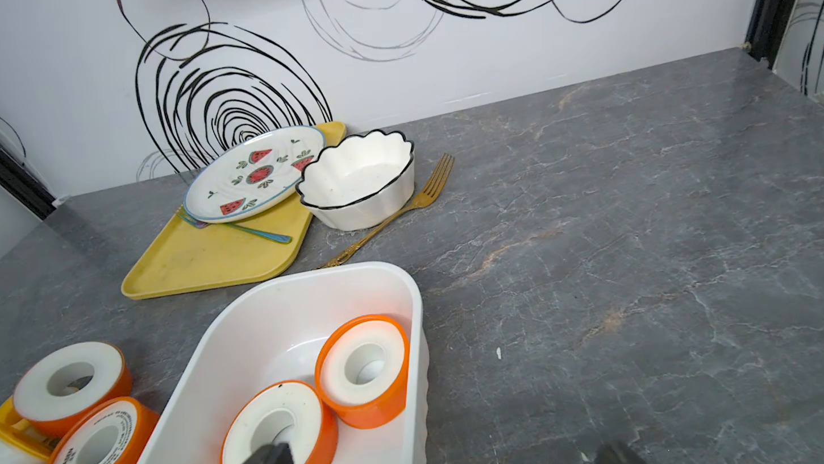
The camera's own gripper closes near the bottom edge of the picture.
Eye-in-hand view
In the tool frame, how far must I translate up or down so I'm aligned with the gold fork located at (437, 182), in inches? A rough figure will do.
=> You'd move 2 in down.
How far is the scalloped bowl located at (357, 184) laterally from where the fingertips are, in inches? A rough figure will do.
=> It comes to 4 in left.
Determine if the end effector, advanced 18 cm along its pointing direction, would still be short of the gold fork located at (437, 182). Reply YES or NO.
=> YES
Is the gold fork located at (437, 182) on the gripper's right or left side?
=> It's left for the gold fork located at (437, 182).
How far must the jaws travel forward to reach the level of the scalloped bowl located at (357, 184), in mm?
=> 388 mm in the pointing direction.
